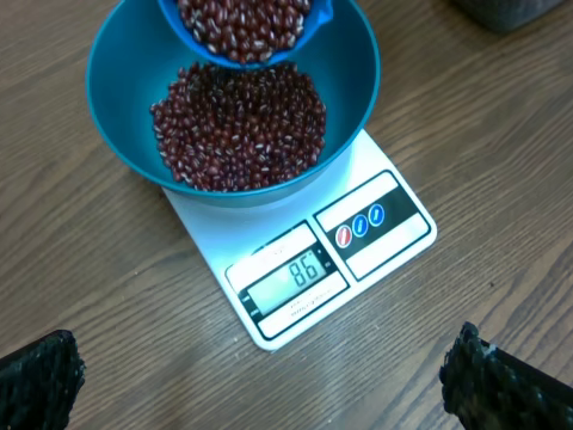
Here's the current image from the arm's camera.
Where's the bowl @ (140, 53) relative to the claw, left or right?
left
In the wrist-mounted camera's picture, how far above or below the tool's aim does the bowl @ (140, 53) appear? Answer in millimetres. Just the number. Positive means down.
-56
What direction, left or right, puts the gripper in line with the display @ (301, 270)?
right
